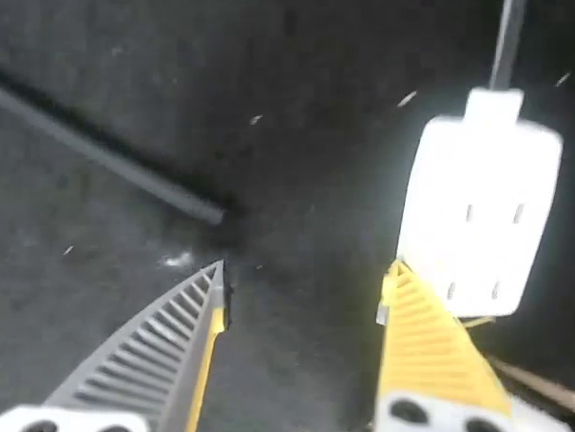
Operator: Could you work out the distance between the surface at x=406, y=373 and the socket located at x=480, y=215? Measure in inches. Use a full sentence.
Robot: The straight-line distance between the surface at x=406, y=373 and the socket located at x=480, y=215 is 2.2 in.
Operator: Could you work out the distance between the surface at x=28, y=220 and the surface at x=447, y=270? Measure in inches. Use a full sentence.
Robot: The straight-line distance between the surface at x=28, y=220 and the surface at x=447, y=270 is 4.9 in.
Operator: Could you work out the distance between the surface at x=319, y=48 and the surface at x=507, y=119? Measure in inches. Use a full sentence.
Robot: The straight-line distance between the surface at x=319, y=48 and the surface at x=507, y=119 is 2.0 in.
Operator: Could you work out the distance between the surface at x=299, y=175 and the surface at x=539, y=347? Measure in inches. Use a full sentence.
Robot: The straight-line distance between the surface at x=299, y=175 and the surface at x=539, y=347 is 4.1 in.
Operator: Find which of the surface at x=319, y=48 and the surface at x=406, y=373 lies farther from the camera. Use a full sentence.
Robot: Looking at the surface at x=319, y=48 and the surface at x=406, y=373, the one further back is the surface at x=319, y=48.
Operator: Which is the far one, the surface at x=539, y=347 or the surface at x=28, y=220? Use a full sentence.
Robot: Depth comparison of the surface at x=539, y=347 and the surface at x=28, y=220: the farther is the surface at x=539, y=347.
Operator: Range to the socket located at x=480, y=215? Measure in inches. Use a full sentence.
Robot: The z-distance from the camera to the socket located at x=480, y=215 is 4.8 in.
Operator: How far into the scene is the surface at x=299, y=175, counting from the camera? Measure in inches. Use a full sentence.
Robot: The camera depth at the surface at x=299, y=175 is 4.9 in.
